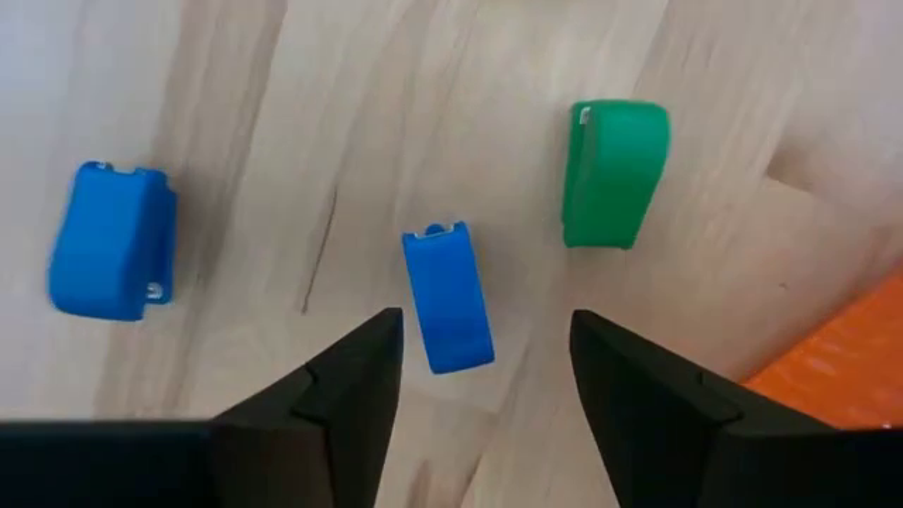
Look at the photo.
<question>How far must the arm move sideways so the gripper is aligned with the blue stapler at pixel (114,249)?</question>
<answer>Roughly 8.9 cm left.</answer>
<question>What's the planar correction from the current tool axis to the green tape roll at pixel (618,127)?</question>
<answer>You'd move 2.9 cm right and 4.6 cm up.</answer>
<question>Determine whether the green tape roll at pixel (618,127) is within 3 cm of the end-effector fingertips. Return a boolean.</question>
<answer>false</answer>
